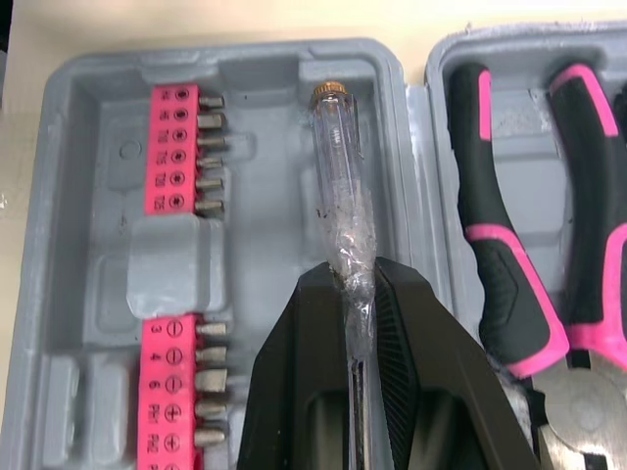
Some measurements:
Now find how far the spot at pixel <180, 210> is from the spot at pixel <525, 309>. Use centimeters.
approximately 10.5 centimeters

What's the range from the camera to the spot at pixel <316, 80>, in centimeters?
approximately 12.7 centimeters

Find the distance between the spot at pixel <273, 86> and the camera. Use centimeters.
approximately 13.5 centimeters

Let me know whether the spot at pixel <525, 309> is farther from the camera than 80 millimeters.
yes

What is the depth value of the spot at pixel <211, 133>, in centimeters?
approximately 13.0 centimeters

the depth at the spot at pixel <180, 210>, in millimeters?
approximately 119 millimeters

